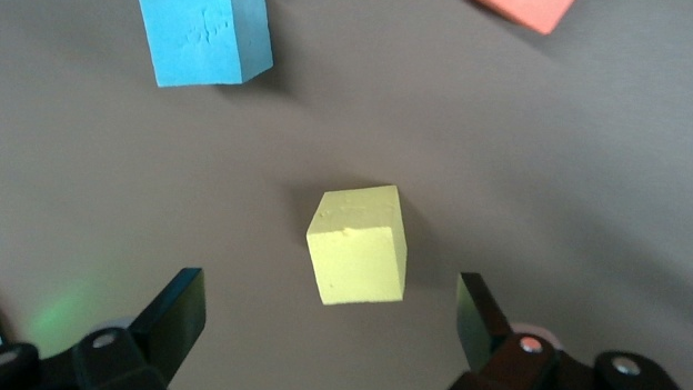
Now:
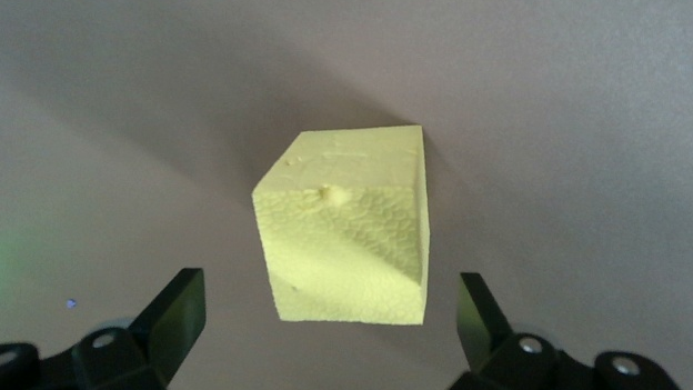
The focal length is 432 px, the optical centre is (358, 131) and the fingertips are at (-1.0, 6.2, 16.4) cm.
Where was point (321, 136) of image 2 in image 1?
[337, 195]
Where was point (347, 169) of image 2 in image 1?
[355, 217]
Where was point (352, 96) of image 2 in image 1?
[353, 170]
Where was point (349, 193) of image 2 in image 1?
[357, 232]
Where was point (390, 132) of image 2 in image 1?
[377, 191]
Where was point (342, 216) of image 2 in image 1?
[354, 244]
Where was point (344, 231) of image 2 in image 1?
[356, 252]
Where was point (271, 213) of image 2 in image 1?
[316, 245]
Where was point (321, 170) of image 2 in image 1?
[341, 219]
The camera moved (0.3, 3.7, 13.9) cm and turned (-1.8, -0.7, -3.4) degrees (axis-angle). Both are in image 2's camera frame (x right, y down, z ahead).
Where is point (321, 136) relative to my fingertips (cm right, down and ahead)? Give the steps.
Match in image 1: (337, 195)
Lens distortion: small
With the camera's turn undone = (337, 195) rotated by (1.8, 0.7, 3.4) degrees = (339, 180)
Shift in y = 180 - 136 = 44 px
Pixels from centre = 180 - 131 = 49 px
Depth = (focal length * move down - pixels from centre * move ahead) / shift = (432 * 3.7 - 49 * 13.9) / 44 = (1598.4 - 681.1) / 44 = 917.3 / 44 = 20.8 cm
Right of the camera = (x - centre x) * depth / focal length = (321 - 358) * 20.8 / 432 = -1.8 cm
Down from the camera = (y - centre y) * depth / focal length = (136 - 131) * 20.8 / 432 = 0.2 cm
Offset = (right, down, depth) - fingertips = (-1.8, 0.2, 20.8) - (-1.0, 6.2, 16.4) = (-0.8, -6.0, 4.4) cm
Would closing now pinch that exact spot? no
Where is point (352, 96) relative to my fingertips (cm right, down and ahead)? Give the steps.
Match in image 1: (353, 170)
Lens distortion: small
With the camera's turn undone = (353, 170) rotated by (1.8, 0.7, 3.4) degrees = (356, 156)
Shift in y = 156 - 96 = 60 px
Pixels from centre = 156 - 131 = 25 px
Depth = (focal length * move down - pixels from centre * move ahead) / shift = (432 * 3.7 - 25 * 13.9) / 60 = (1598.4 - 347.5) / 60 = 1250.9 / 60 = 20.8 cm
Right of the camera = (x - centre x) * depth / focal length = (352 - 358) * 20.8 / 432 = -0.3 cm
Down from the camera = (y - centre y) * depth / focal length = (96 - 131) * 20.8 / 432 = -1.7 cm
Offset = (right, down, depth) - fingertips = (-0.3, -1.7, 20.8) - (-1.0, 6.2, 16.4) = (0.7, -7.9, 4.4) cm
Would closing now pinch that exact spot? no
